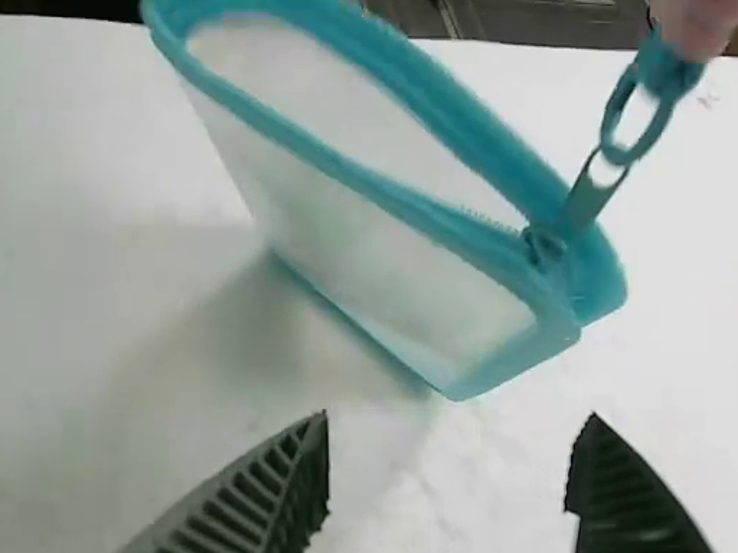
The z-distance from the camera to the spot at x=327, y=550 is 26.7 cm.
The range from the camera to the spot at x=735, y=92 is 49.1 cm.
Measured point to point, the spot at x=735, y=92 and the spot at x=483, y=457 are 36.3 cm apart.
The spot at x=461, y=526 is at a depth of 28.5 cm.
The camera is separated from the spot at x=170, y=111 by 35.9 cm.
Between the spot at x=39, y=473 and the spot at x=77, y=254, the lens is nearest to the spot at x=39, y=473.
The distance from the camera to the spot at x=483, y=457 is 30.3 cm.
